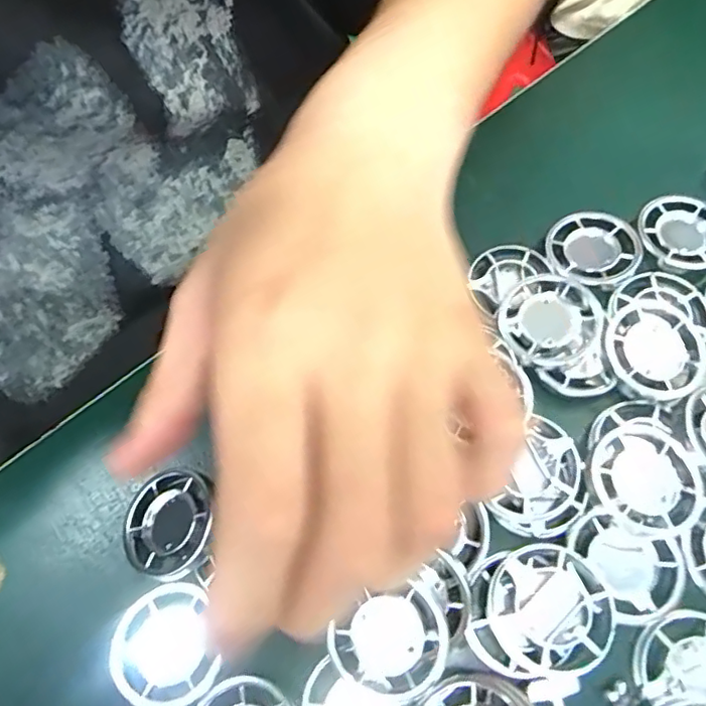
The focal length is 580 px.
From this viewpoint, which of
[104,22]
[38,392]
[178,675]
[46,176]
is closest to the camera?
[178,675]

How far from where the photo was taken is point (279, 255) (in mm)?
147

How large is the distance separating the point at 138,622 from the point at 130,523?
0.114 feet

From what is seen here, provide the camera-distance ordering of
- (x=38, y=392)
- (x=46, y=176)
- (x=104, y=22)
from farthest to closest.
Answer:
(x=38, y=392)
(x=46, y=176)
(x=104, y=22)

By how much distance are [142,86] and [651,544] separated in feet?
0.867

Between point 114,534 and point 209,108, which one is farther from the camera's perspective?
point 209,108

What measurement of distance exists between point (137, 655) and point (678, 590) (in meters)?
0.185

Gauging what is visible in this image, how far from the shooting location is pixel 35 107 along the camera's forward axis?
0.683ft

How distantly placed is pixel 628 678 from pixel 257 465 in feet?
0.506

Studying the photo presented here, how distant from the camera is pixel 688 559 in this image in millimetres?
202

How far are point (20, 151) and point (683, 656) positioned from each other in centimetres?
31.2

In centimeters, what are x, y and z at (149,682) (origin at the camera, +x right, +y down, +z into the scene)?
(-6.7, 10.9, 19.4)

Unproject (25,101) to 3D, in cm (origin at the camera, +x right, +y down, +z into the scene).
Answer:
(-11.5, -8.8, 20.4)

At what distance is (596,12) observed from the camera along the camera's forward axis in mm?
580

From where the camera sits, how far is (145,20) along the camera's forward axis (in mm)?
234

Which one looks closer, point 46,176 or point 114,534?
point 114,534

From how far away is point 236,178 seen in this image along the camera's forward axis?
31.2 centimetres

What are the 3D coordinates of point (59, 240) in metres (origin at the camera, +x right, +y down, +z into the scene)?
(-0.138, -0.053, 0.275)

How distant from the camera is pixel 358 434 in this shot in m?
0.131

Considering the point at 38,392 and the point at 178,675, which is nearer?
the point at 178,675

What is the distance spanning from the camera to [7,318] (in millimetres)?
282

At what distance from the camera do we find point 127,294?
0.985 ft

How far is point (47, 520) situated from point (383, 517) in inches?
6.44
